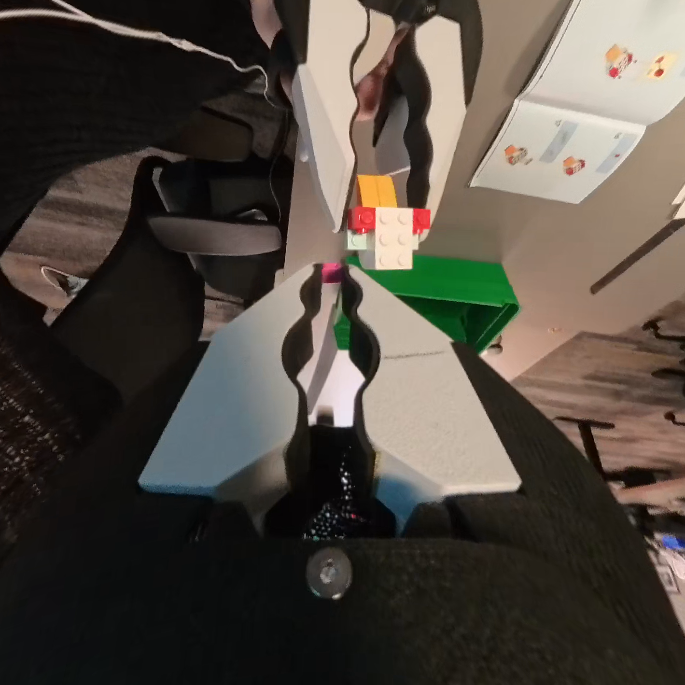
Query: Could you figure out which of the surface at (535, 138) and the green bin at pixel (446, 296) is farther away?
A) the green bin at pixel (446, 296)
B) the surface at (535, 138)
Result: A
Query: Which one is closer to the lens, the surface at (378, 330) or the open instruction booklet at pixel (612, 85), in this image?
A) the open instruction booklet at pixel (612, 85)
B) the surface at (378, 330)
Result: B
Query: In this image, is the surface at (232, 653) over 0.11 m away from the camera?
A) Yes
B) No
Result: B
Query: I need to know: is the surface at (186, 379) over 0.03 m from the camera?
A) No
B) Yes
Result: B
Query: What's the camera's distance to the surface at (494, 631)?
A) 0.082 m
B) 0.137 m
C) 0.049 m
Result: C
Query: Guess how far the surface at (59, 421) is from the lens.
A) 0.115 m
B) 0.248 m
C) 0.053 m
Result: B
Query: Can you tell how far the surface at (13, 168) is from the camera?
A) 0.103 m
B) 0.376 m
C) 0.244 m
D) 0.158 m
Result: C
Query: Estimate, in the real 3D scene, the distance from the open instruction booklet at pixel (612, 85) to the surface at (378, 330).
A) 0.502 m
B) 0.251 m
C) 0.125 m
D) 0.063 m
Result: A
